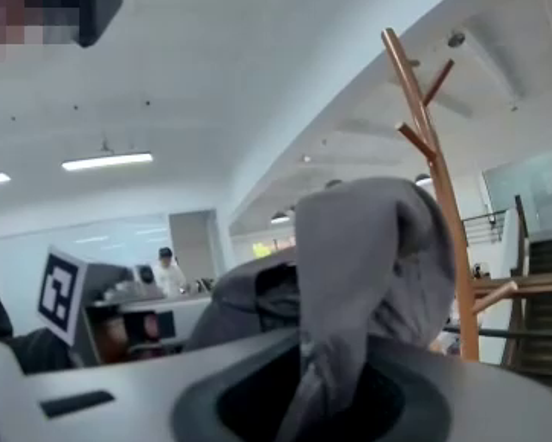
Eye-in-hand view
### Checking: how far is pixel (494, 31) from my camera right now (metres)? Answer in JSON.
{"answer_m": 1.702}

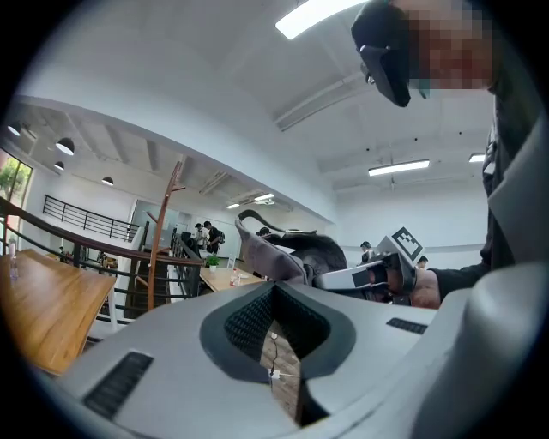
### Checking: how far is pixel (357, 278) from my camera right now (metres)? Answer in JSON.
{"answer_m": 0.141}

